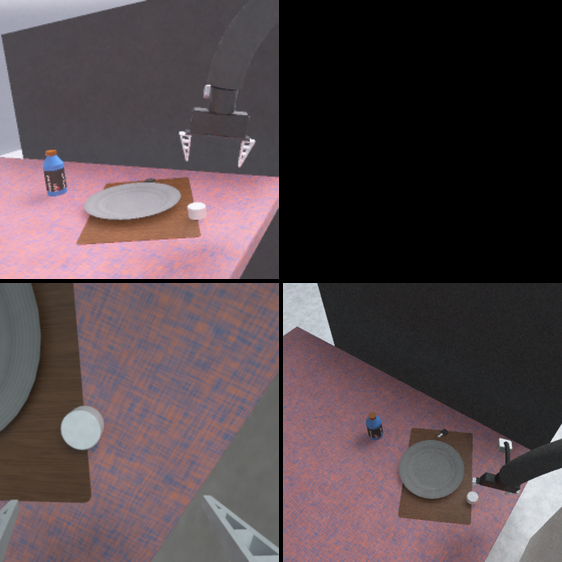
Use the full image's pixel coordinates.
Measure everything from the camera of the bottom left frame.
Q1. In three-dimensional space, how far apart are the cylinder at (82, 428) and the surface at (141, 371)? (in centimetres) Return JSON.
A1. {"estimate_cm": 7.9}

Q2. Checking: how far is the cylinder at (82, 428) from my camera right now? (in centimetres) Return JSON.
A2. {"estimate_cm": 23.6}

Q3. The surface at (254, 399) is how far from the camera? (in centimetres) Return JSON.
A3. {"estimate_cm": 25.7}

